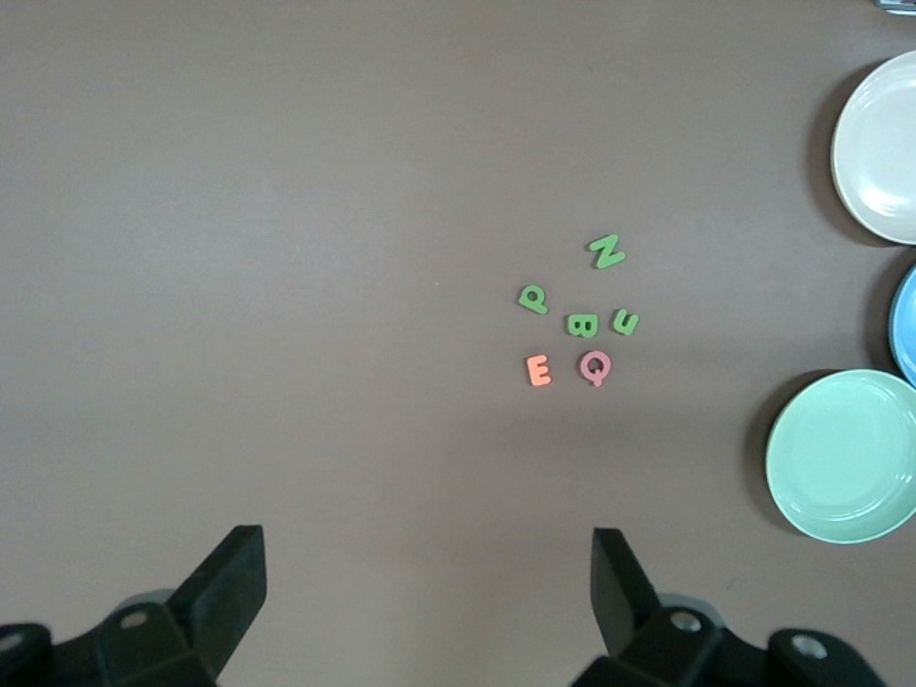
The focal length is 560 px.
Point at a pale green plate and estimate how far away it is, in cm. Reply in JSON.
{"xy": [843, 455], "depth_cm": 63.3}
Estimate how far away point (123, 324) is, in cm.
58.6
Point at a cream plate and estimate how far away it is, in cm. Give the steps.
Position in the image: (880, 145)
Opposite edges: (873, 70), (873, 234)
Apparent size = 234 - 70 = 164 px
Actual size ≈ 16.6 cm
Depth = focal length · actual size / apparent size = 560 · 16.6 / 164 = 56.7 cm
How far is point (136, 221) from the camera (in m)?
0.576
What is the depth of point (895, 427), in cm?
63.0
